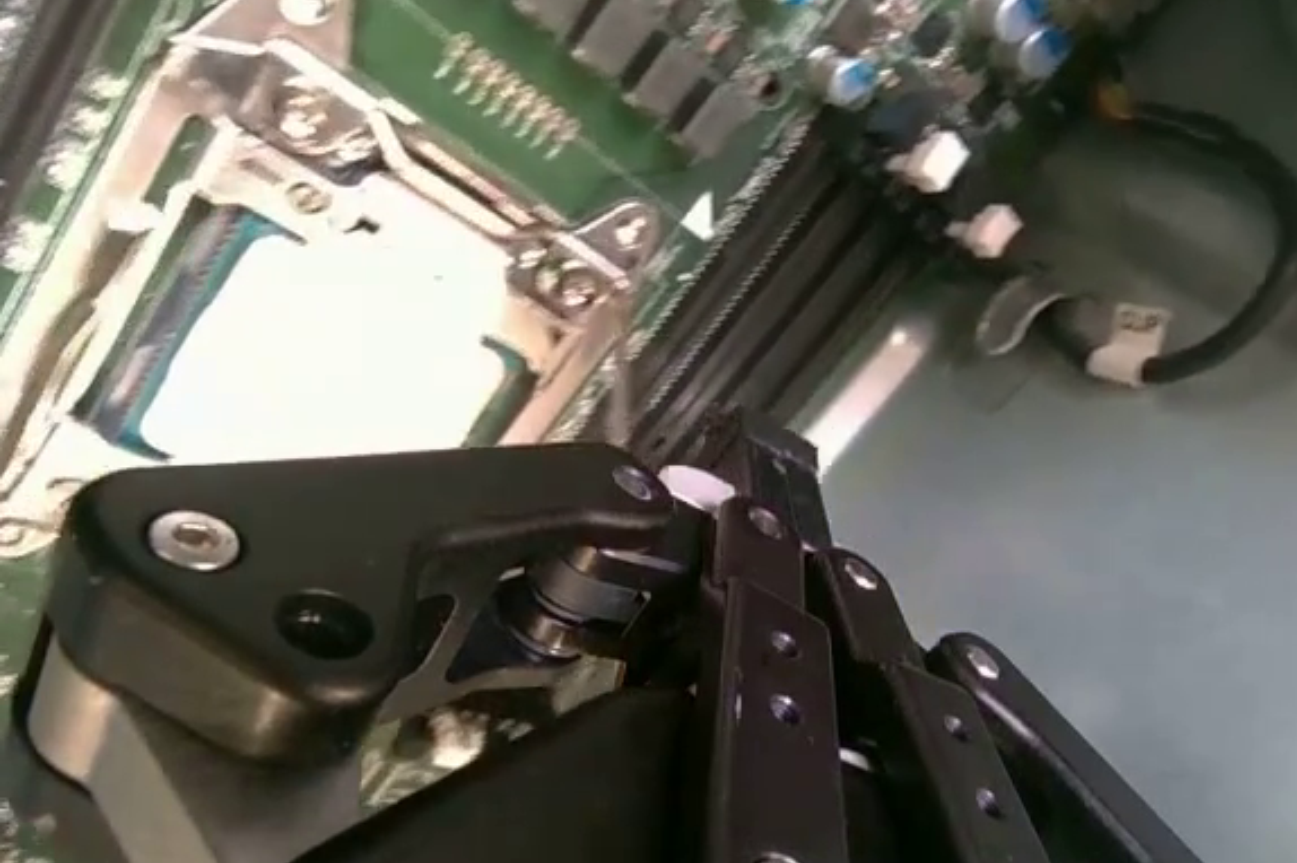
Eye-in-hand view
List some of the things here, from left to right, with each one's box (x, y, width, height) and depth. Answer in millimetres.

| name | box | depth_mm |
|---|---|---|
| blue capacitor | [807, 47, 74, 64] | 142 |
| white plastic connector | [888, 131, 84, 63] | 146 |
| white plastic connector | [947, 203, 77, 57] | 159 |
| blue capacitor | [1006, 25, 65, 56] | 153 |

